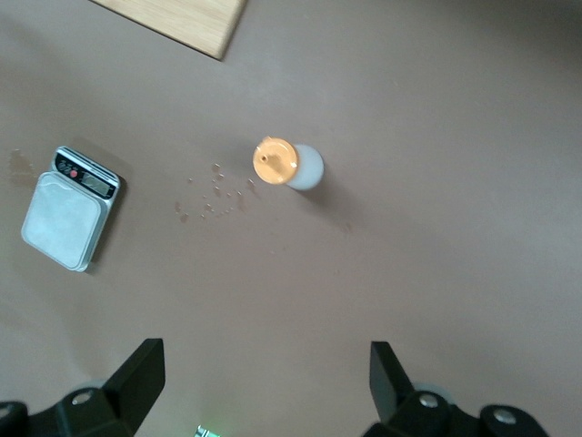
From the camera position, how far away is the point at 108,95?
25.06 inches

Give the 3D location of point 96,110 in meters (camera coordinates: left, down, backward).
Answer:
(0.363, -0.202, -0.645)

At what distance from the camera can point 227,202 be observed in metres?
0.604

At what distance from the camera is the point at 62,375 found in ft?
2.356

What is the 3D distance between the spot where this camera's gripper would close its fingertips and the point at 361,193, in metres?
0.419

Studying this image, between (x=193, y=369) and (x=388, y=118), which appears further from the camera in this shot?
(x=193, y=369)

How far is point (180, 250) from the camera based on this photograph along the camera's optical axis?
63.3cm

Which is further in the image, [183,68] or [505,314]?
[183,68]

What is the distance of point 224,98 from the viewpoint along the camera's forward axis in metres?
0.589

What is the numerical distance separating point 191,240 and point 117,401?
20.82 inches

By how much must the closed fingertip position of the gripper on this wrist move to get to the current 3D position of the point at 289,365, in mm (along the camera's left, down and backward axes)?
(-4, 191, -443)

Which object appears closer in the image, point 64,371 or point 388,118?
point 388,118

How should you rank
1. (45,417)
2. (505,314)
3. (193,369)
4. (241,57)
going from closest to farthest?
(45,417), (505,314), (241,57), (193,369)

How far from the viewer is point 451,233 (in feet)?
1.736

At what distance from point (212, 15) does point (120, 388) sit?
59.6 cm

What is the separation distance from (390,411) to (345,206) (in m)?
0.455

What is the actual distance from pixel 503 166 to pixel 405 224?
16.1 cm

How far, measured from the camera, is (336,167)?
0.558 meters

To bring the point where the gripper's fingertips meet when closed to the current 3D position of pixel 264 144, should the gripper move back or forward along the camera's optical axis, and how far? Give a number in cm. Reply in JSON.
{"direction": "forward", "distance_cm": 25.1}

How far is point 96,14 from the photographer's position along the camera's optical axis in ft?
2.055

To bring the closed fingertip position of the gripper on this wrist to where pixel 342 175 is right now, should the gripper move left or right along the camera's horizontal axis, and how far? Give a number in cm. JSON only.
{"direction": "right", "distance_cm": 8.8}

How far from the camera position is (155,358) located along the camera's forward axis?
142mm

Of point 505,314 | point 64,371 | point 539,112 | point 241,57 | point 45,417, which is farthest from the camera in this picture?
point 64,371

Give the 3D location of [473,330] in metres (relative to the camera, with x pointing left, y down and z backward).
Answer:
(-0.276, 0.169, -0.535)

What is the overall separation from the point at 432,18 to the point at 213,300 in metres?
0.570

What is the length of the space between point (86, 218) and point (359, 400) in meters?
0.571

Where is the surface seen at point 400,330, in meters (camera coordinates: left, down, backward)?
(-0.171, 0.177, -0.559)
